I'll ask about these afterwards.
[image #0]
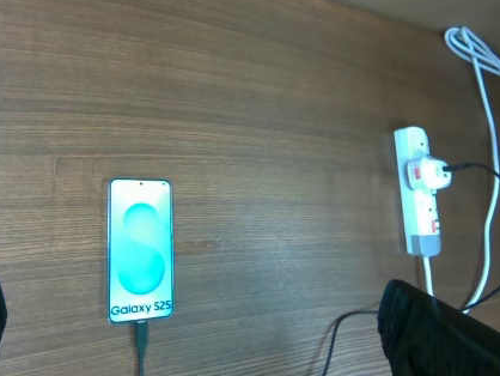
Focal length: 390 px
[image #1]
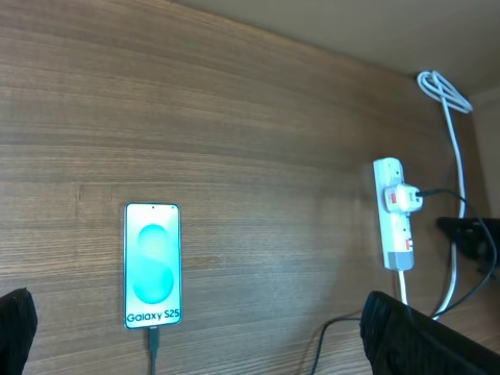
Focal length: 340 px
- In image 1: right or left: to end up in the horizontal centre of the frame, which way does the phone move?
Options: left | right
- right
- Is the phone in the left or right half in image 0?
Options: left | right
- left
